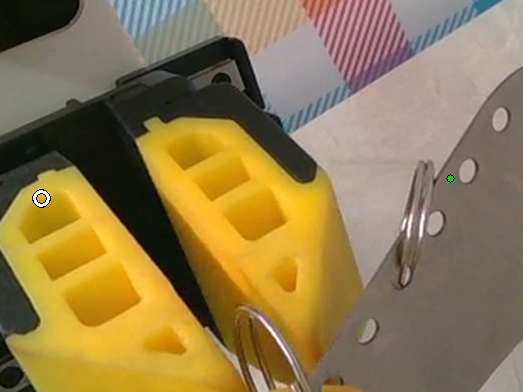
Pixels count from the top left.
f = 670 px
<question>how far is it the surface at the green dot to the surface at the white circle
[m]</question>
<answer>0.076</answer>
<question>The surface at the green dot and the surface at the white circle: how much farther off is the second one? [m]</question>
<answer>0.021</answer>
